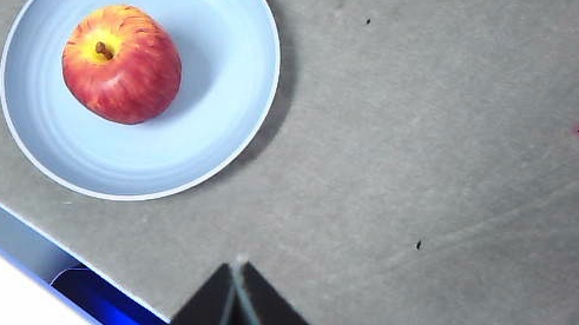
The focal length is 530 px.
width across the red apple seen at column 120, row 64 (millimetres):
75
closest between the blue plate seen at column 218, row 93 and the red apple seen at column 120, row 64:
red apple
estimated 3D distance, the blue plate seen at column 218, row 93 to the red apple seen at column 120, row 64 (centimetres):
7.9
